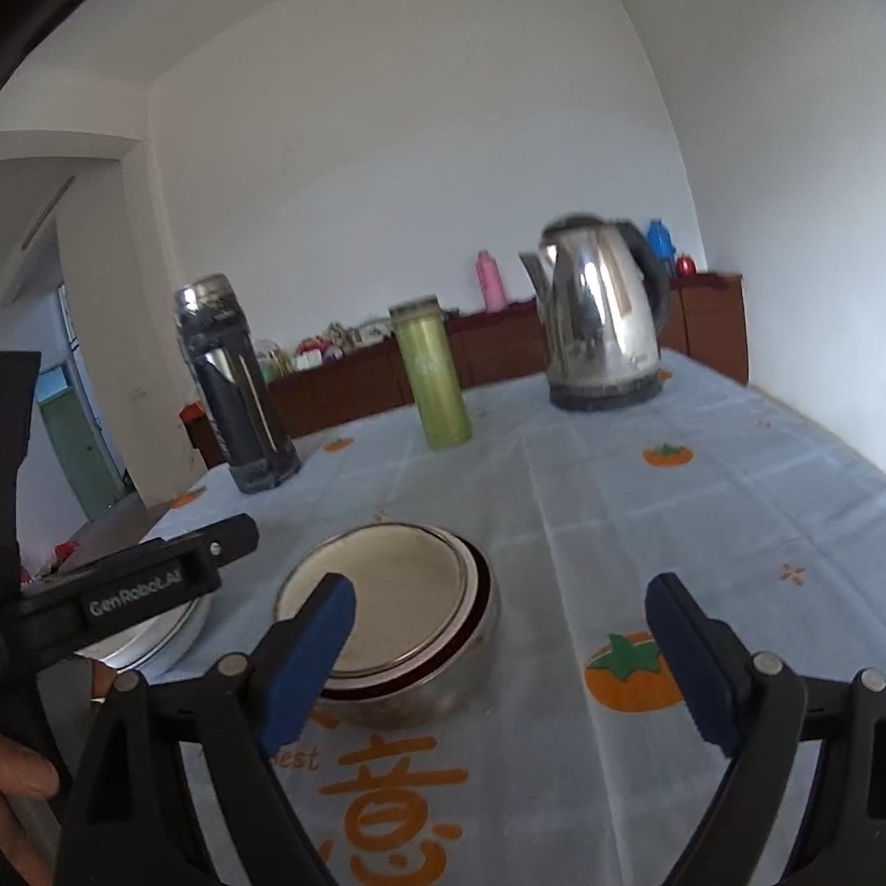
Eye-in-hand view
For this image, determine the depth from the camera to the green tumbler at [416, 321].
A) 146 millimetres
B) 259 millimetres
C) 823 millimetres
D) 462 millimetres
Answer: D
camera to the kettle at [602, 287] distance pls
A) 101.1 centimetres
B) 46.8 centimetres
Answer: B
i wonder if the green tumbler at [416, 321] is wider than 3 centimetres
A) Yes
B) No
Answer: A
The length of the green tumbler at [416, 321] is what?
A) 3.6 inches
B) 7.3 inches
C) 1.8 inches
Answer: B
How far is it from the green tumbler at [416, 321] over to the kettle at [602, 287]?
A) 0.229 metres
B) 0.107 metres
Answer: A
